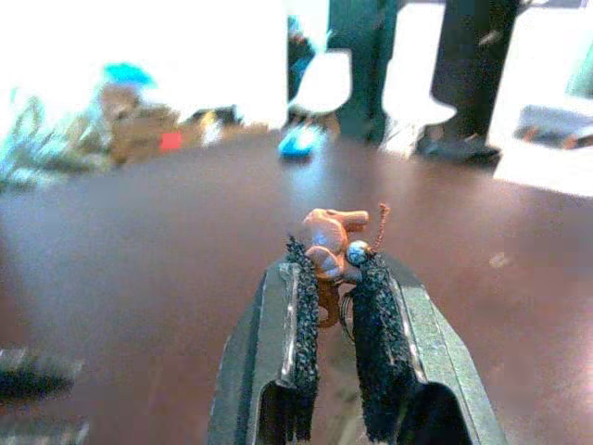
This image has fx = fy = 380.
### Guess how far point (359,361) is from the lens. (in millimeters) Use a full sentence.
Measured from the camera, point (359,361) is 86mm away.

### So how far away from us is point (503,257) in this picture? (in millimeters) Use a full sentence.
The distance from the camera to point (503,257) comes out to 444mm.

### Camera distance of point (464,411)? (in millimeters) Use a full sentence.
The camera sees point (464,411) at a depth of 61mm.

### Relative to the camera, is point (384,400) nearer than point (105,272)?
yep

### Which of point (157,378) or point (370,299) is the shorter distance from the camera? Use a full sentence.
Looking at point (157,378) and point (370,299), the camera sits closer to point (370,299).

